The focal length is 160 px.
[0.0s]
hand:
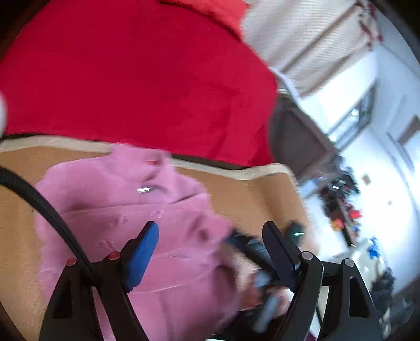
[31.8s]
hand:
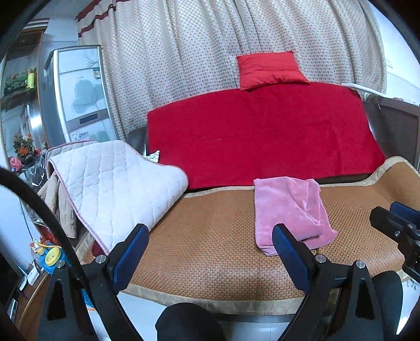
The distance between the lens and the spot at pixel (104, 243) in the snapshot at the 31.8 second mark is 38.5 centimeters.
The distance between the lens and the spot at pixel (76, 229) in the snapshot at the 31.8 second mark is 57.0 centimeters.
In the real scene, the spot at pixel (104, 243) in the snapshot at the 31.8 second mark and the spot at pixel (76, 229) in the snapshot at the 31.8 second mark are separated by 39.4 centimeters, point to point.
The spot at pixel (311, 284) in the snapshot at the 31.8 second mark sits 6.0 centimeters from the camera.
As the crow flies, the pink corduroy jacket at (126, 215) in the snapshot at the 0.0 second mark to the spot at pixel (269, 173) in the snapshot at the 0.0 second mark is 64.5 centimeters.
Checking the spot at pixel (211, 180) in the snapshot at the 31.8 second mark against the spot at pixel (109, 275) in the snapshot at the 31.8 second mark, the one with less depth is the spot at pixel (109, 275) in the snapshot at the 31.8 second mark.
